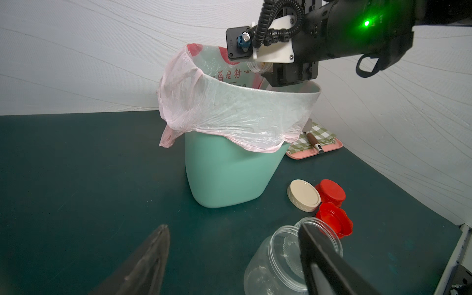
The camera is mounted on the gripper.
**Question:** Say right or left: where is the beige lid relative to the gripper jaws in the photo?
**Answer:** right

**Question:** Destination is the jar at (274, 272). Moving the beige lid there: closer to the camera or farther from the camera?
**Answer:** closer

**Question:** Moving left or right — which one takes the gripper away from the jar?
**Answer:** left

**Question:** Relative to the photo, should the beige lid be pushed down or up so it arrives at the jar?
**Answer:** down

